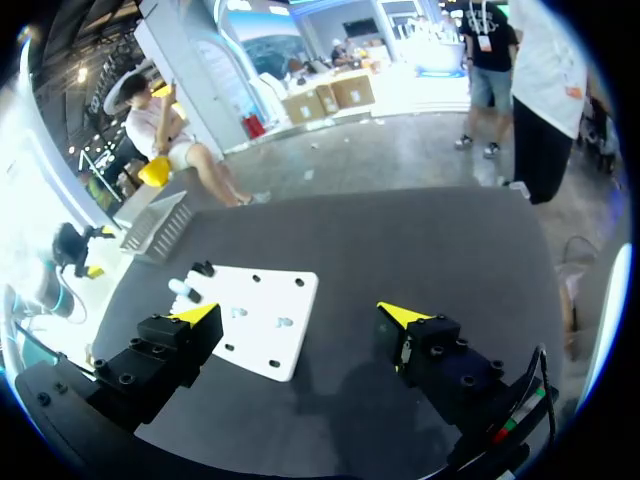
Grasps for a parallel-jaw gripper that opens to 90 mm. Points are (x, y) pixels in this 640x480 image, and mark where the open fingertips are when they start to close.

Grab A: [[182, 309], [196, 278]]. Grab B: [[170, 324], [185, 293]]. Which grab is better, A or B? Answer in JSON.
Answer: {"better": "A", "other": "finger_hits_object"}

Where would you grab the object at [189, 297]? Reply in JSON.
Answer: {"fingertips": [[181, 302], [191, 283]]}

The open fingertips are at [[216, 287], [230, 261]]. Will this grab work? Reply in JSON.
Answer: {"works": false, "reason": "misses"}

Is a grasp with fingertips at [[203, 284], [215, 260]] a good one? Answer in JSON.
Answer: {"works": true}

